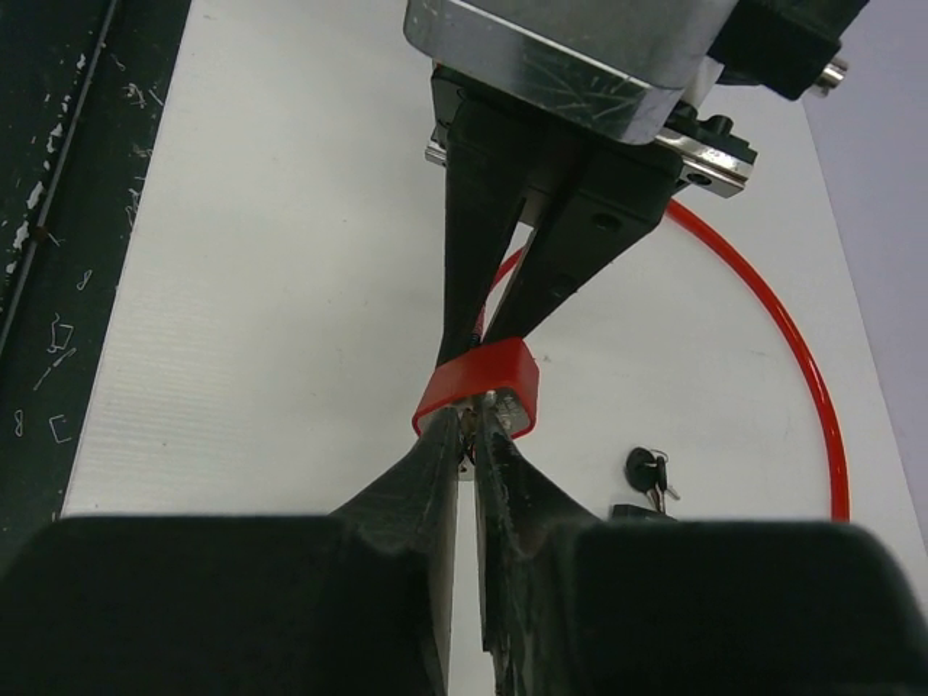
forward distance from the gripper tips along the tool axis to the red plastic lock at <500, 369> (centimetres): 1.8
